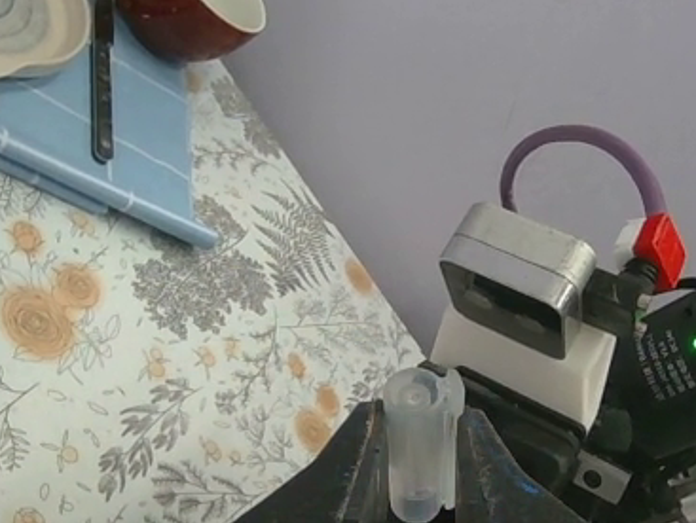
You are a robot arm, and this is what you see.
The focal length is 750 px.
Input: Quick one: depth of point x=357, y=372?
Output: Point x=357, y=372 is at a depth of 653 millimetres.
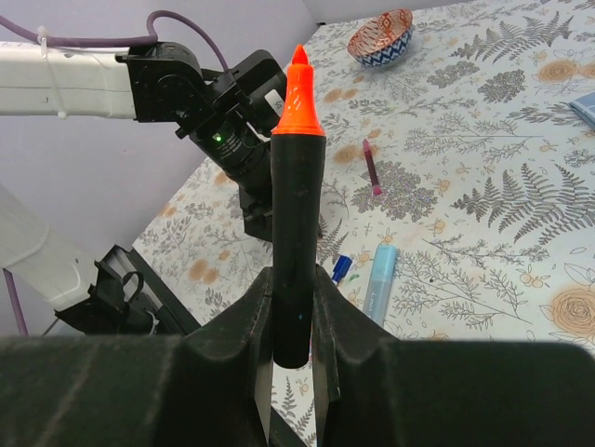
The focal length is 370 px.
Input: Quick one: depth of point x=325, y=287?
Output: Point x=325, y=287 is at a depth of 116 millimetres.
